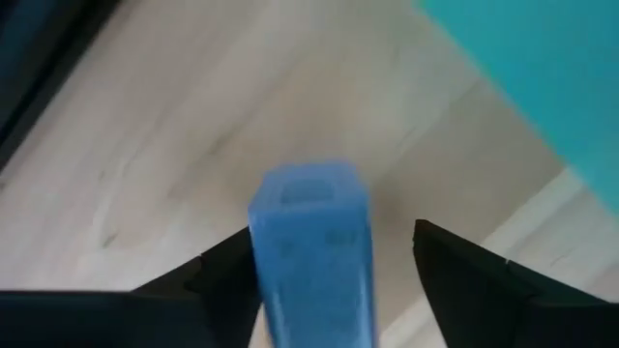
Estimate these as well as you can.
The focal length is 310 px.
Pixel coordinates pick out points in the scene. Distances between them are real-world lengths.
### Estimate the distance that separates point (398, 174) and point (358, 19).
54 mm.

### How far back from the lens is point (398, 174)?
113 mm.

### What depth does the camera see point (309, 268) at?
73 mm.

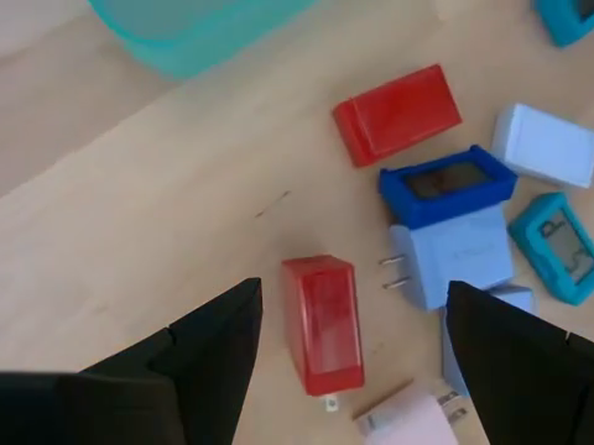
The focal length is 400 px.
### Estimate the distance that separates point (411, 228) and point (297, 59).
105 mm.

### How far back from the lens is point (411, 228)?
198 mm.

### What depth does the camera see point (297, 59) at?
209 mm.

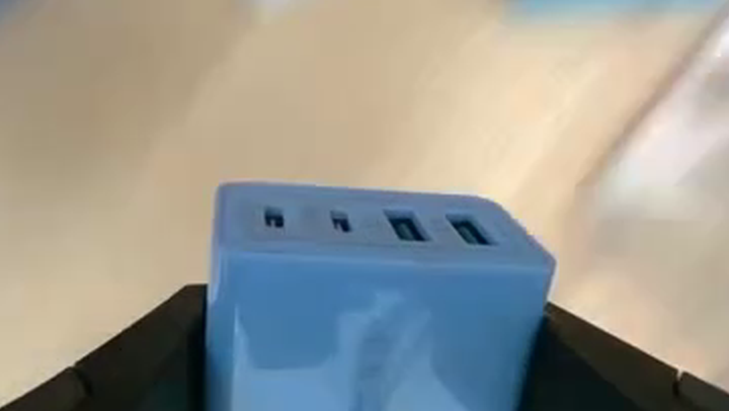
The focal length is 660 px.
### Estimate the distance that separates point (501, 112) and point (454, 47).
26 mm.

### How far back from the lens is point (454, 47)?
178 mm.

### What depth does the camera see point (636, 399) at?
71 mm.

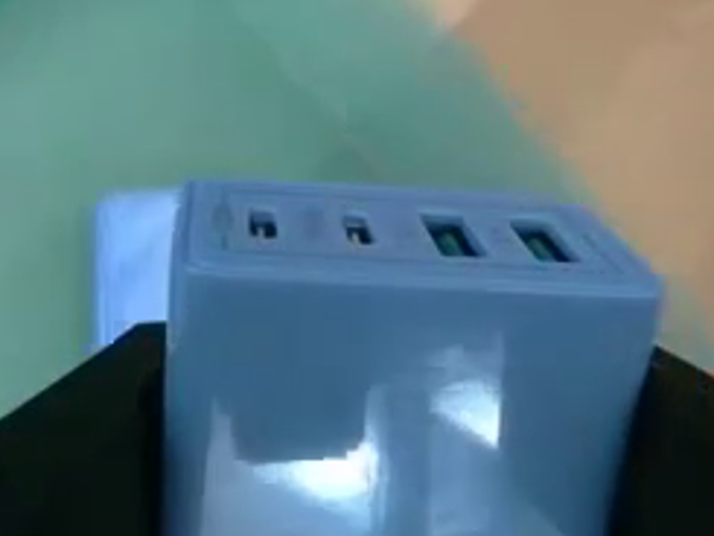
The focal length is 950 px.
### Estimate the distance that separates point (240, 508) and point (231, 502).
1 mm.

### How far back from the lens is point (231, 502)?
85 mm.

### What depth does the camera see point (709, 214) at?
293 mm.

